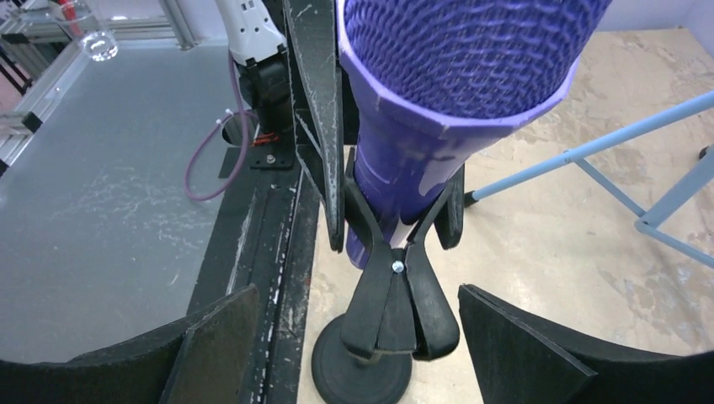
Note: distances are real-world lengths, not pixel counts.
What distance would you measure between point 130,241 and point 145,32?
0.578m

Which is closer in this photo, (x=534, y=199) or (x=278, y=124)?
(x=534, y=199)

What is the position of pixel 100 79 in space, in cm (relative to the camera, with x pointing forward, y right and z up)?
(74.8, -54.5, 26.3)

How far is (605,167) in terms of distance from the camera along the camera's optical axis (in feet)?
1.783

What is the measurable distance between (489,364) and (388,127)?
0.080 metres

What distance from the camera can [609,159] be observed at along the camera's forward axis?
55.1cm

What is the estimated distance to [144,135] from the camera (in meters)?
0.641

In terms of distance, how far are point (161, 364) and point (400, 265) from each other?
0.076m

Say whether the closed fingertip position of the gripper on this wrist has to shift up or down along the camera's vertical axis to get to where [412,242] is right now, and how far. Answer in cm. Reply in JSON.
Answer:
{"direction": "up", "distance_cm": 2.3}

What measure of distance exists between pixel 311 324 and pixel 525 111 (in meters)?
0.417

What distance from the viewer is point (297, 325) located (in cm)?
45.7

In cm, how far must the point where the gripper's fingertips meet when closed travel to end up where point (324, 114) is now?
7.4

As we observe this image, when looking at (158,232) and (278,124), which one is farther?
(278,124)

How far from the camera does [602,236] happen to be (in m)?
0.480

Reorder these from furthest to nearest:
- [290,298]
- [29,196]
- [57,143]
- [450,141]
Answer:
[57,143] → [29,196] → [290,298] → [450,141]

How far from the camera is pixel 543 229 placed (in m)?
0.492

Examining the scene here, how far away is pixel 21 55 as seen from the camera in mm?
1071

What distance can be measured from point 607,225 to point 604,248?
0.037 m

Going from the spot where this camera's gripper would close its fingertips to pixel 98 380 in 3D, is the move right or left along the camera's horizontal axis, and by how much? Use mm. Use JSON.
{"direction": "left", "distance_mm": 39}

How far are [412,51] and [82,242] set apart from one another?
0.622 m

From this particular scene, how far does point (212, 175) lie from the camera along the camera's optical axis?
0.577 metres

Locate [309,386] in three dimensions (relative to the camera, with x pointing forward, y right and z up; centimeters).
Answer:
(40.1, -6.0, -19.9)

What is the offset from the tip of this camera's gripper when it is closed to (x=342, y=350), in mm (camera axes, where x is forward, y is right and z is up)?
(251, -21, -121)

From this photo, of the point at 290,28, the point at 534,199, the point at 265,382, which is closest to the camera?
the point at 290,28

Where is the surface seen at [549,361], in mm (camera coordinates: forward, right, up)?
(76, 39, -33)

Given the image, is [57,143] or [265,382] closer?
[265,382]

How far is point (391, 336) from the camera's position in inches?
4.68
